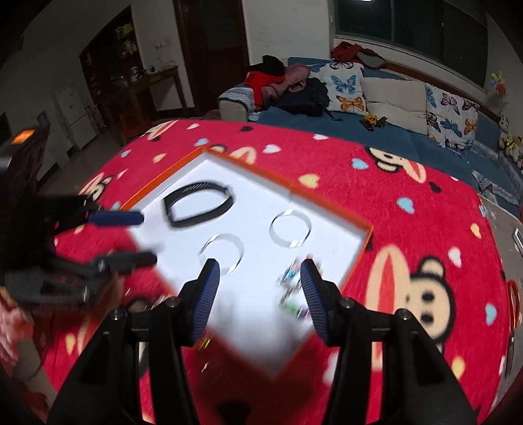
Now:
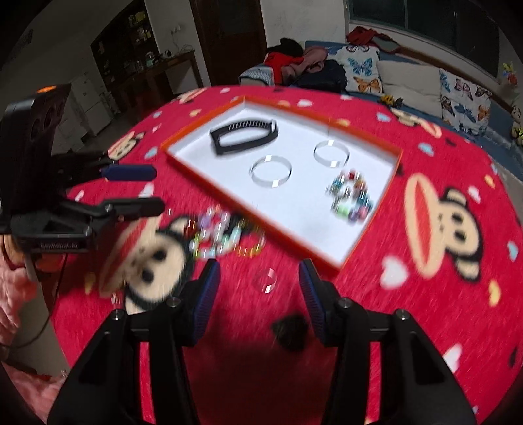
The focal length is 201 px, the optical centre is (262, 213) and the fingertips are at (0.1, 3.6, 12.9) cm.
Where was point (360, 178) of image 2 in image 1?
[316, 266]
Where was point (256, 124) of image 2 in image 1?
[212, 186]
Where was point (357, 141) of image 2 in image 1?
[321, 210]
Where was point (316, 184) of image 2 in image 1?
[267, 272]
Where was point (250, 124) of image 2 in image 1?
[207, 186]
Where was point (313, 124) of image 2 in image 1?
[274, 186]
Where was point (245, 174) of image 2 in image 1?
[195, 256]
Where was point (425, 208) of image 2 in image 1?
[391, 290]
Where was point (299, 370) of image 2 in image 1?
out of view
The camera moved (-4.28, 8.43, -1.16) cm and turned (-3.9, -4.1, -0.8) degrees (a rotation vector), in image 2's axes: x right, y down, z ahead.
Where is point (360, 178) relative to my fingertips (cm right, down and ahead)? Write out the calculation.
In image 1: (316, 266)
Lens distortion: too large to triangulate
Depth ≈ 21.6 cm
Right of the camera ≈ 11.6 cm
Down from the camera ≈ -4.2 cm
From the fingertips = (right, down, depth) − fingertips = (11.6, -4.2, 21.6) − (0.1, 3.6, 12.9) = (11.5, -7.8, 8.7) cm
If I closed now, would that point be between the fingertips? no
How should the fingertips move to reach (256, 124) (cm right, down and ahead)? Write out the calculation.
In image 1: (212, 186)
Lens distortion: too large to triangulate
Depth ≈ 30.5 cm
Right of the camera ≈ -1.1 cm
Down from the camera ≈ -14.6 cm
From the fingertips = (right, down, depth) − fingertips = (-1.1, -14.6, 30.5) − (0.1, 3.6, 12.9) = (-1.2, -18.2, 17.6) cm
If I closed now, would that point be between the fingertips? no
